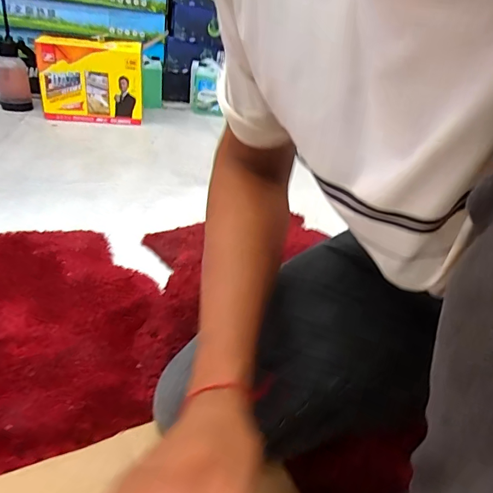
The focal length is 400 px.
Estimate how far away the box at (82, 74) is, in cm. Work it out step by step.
Edge pixels: (38, 79), (141, 79)
True size ≈ 41.8 cm
Size in pixels = 141 - 38 = 103 px
Depth = focal length · true size / size in pixels = 400 · 41.8 / 103 = 162.3 cm
